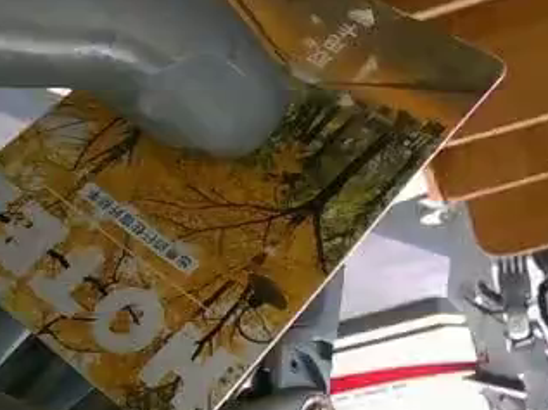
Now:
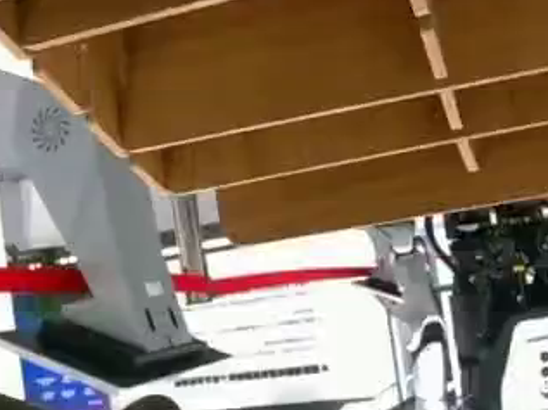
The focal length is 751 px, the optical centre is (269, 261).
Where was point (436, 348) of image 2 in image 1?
out of view
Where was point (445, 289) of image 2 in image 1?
out of view
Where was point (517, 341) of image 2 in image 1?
out of view
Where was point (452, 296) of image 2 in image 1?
out of view
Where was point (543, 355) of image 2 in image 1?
out of view
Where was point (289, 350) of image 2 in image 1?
out of view
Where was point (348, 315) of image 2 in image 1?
out of view
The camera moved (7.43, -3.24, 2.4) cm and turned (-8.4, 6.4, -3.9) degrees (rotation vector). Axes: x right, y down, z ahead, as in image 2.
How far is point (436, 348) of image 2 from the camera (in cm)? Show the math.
Same point in image 1: out of view, so can't triangulate
Depth by eye ≈ 205.5 cm
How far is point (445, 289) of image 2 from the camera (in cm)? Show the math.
Same point in image 1: out of view, so can't triangulate
Depth by eye ≈ 213.5 cm
